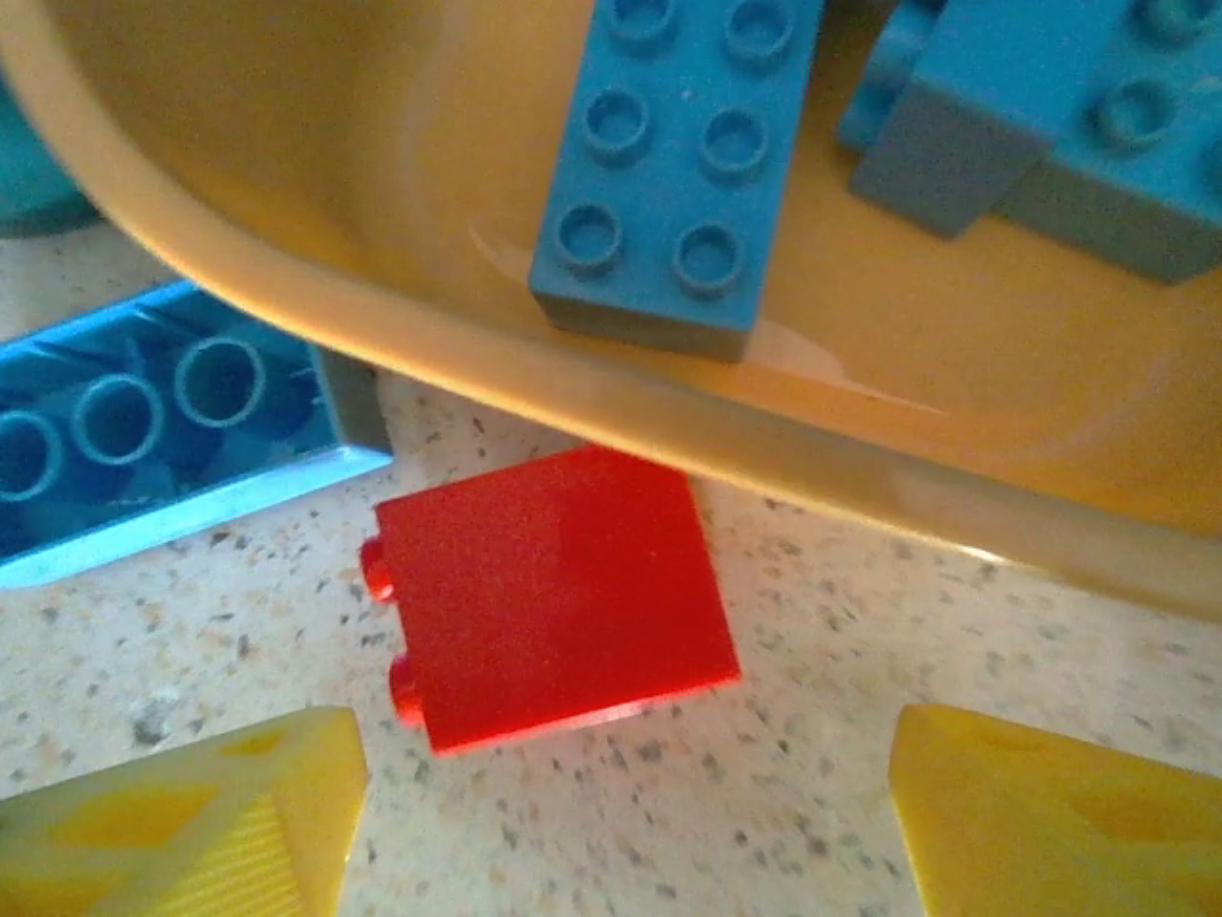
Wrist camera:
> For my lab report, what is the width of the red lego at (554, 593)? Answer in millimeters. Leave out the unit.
38
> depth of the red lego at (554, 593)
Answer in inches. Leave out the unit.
3.5
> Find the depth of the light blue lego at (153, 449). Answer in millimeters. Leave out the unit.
104
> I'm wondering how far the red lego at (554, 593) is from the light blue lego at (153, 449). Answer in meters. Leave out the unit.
0.062
